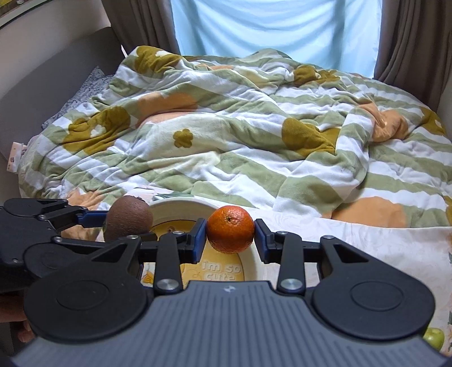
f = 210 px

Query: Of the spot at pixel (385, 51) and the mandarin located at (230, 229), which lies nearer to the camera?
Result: The mandarin located at (230, 229) is in front.
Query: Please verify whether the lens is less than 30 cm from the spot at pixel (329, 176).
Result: No
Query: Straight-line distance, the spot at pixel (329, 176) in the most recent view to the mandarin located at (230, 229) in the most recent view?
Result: They're about 37.3 cm apart.
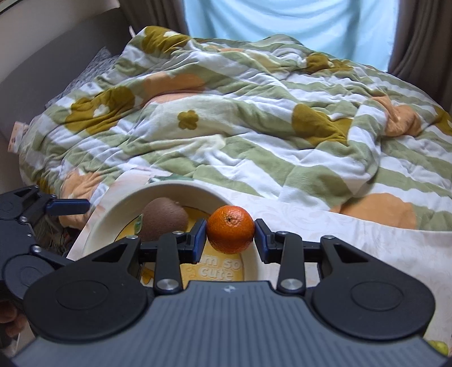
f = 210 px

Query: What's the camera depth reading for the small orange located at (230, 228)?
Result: 12.5 cm from the camera.
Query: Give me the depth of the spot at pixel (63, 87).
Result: Looks like 80.8 cm.
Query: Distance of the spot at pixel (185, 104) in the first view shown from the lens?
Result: Approximately 73.8 cm.
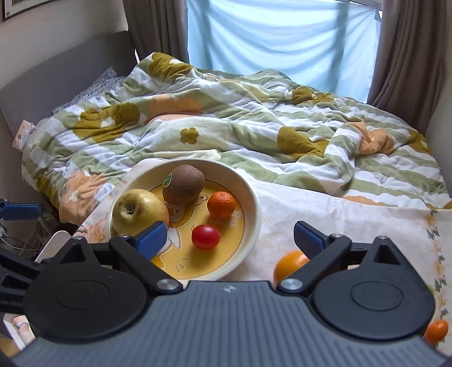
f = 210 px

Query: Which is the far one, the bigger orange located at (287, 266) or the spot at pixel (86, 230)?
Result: The spot at pixel (86, 230), by depth.
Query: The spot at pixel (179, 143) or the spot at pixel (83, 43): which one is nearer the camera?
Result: The spot at pixel (179, 143) is closer.
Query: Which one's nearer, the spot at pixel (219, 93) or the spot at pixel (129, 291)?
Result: I'd say the spot at pixel (129, 291).
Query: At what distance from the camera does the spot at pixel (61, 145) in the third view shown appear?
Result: Its depth is about 65.9 cm.
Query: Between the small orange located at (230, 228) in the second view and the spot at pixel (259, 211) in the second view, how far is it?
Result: roughly 12.2 cm
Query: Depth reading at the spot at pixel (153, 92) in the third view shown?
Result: Its depth is about 92.1 cm.
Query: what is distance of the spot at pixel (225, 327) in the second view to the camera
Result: Approximately 4.1 cm.
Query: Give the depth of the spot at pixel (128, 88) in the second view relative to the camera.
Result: Looks like 70.4 cm.
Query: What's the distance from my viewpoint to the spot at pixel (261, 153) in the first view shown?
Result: Roughly 59.0 cm from the viewpoint.
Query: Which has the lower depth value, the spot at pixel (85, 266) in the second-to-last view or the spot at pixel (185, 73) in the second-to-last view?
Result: The spot at pixel (85, 266) in the second-to-last view, it seems.
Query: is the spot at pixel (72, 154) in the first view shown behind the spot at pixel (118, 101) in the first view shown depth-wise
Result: No
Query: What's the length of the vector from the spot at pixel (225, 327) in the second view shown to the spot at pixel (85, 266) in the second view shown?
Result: I'd say 5.3 cm.
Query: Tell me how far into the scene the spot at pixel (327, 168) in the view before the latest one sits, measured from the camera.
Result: Approximately 39.4 cm.
